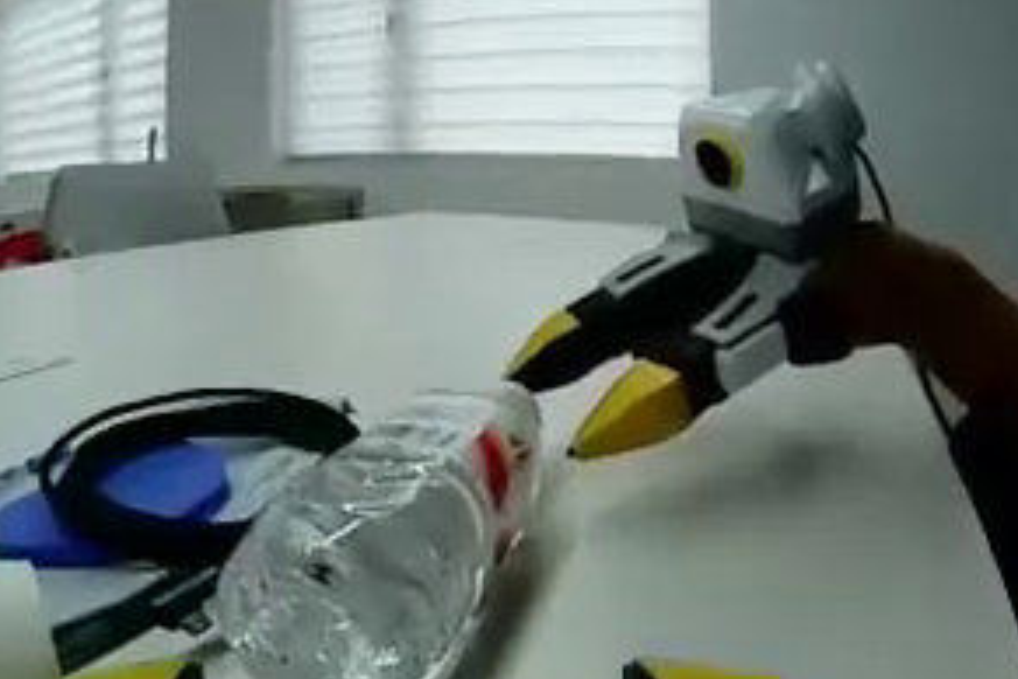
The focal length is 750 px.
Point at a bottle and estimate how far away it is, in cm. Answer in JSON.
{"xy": [355, 582], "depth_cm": 15.8}
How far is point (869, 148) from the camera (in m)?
1.857
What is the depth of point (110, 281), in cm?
86.4
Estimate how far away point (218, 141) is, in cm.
295.7
